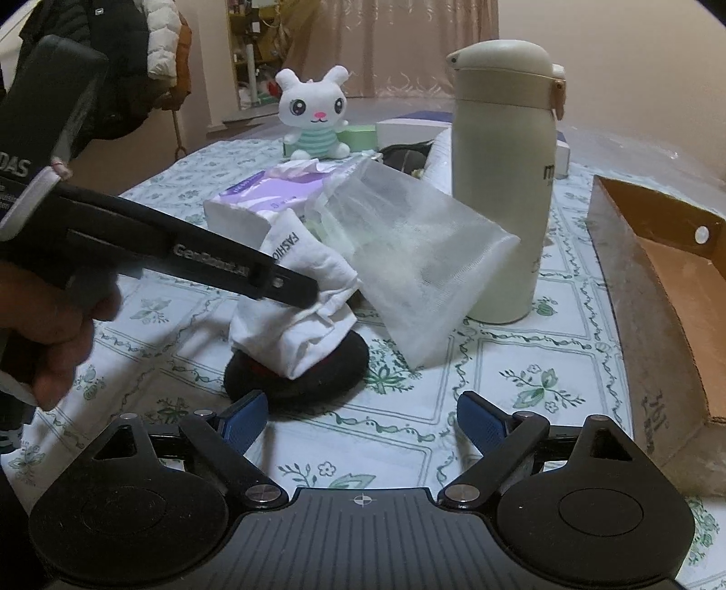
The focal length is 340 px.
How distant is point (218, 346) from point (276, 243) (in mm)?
83

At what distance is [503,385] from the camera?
0.180 meters

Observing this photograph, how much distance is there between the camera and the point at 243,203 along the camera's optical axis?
25.5 centimetres

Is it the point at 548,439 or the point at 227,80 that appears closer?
the point at 548,439

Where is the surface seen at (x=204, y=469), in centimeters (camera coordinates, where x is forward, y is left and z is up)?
(7.3, 4.0, -4.0)

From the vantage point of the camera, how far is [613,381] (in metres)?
0.169

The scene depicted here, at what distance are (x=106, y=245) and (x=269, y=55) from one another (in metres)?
2.374

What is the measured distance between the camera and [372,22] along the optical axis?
60.01 inches

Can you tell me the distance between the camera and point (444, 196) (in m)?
0.199

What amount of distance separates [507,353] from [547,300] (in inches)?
2.97

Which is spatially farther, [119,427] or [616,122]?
[616,122]

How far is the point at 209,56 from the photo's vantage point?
4.263 ft

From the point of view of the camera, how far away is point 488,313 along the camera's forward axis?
0.222 metres

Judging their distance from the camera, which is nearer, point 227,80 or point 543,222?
point 543,222

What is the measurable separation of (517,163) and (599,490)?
0.166m

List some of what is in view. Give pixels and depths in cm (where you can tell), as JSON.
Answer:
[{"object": "open cardboard box", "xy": [658, 291]}, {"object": "white mesh pouch", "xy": [422, 263]}, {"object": "beige flask", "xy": [504, 182], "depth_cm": 17.0}, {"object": "sock", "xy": [304, 313], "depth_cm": 18.6}]

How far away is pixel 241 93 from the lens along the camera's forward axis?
5.321ft

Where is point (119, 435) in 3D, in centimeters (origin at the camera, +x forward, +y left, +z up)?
(7.4, 6.9, -3.5)
